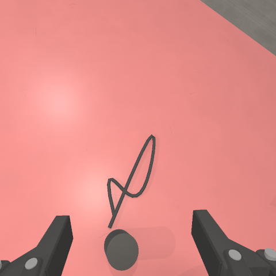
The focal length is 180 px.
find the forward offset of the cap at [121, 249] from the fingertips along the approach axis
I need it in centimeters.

7.4 cm.

